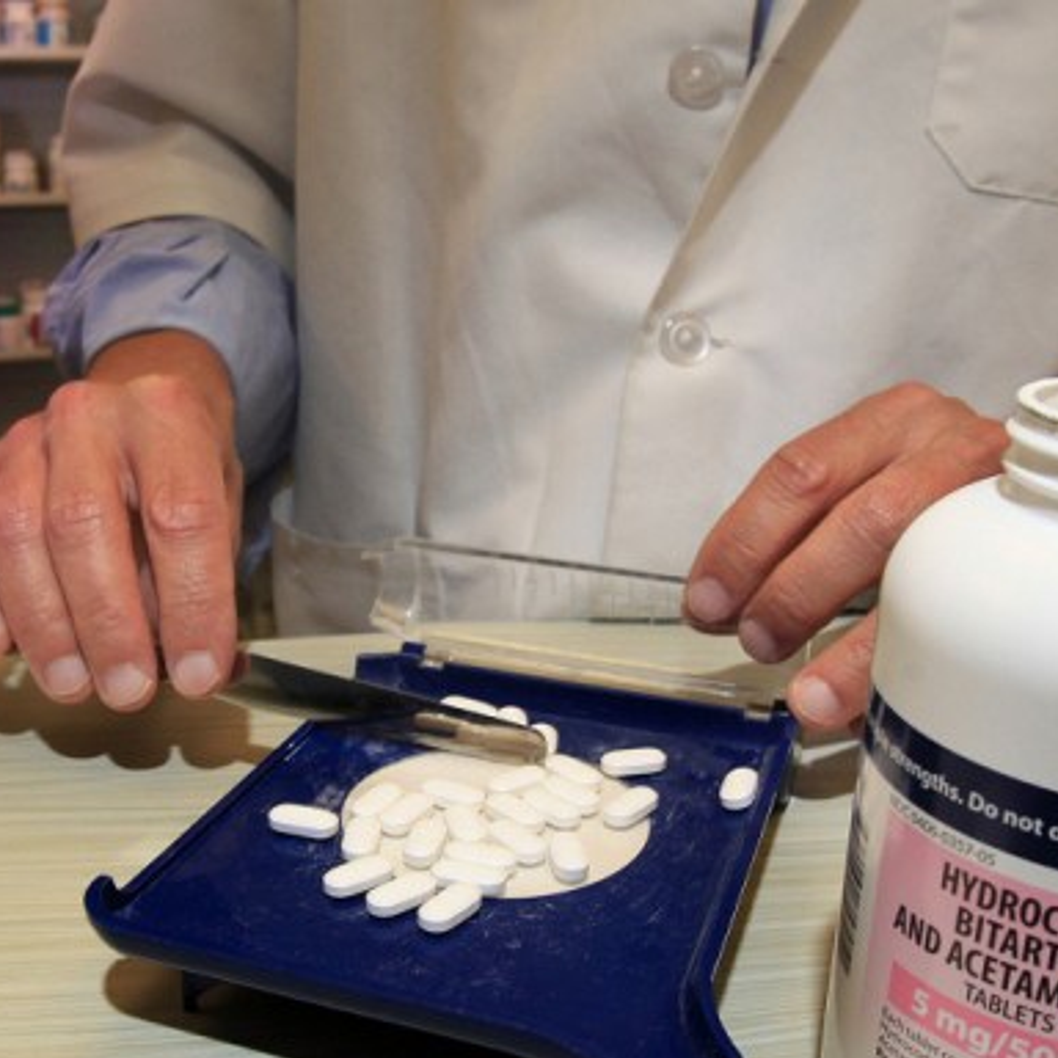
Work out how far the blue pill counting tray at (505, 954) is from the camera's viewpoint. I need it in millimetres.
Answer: 427 millimetres.
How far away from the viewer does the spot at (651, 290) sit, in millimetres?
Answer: Roughly 686 millimetres.
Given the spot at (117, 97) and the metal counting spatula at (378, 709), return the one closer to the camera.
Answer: Closer: the metal counting spatula at (378, 709)
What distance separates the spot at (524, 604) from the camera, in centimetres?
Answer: 67.1 centimetres, roughly.
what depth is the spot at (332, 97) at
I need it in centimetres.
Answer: About 71.0 centimetres from the camera.
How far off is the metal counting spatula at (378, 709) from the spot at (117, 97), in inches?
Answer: Around 13.7 inches, point to point.
